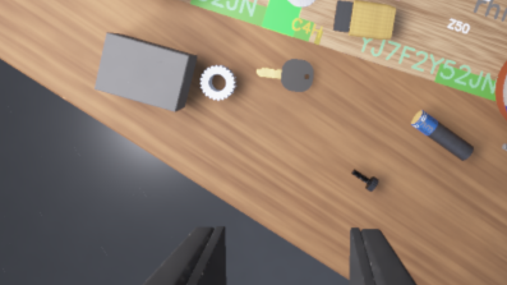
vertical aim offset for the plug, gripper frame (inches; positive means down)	-3
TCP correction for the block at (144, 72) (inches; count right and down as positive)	(-4, -1)
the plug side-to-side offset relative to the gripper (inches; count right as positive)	2
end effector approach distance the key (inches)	10
